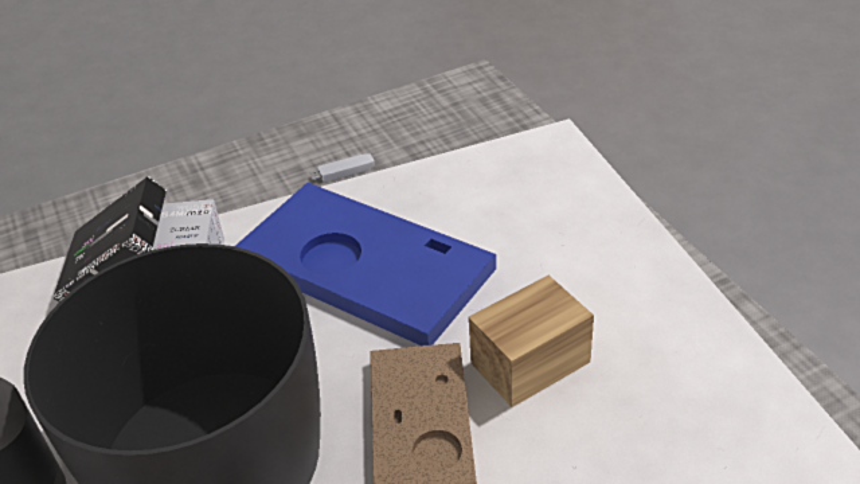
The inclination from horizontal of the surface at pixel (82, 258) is 34°.
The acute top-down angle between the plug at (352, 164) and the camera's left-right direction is 21°.
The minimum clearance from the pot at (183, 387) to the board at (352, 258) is 63 mm.
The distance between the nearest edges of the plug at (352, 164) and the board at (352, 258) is 15 mm.
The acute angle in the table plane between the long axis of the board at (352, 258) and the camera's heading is 54°.
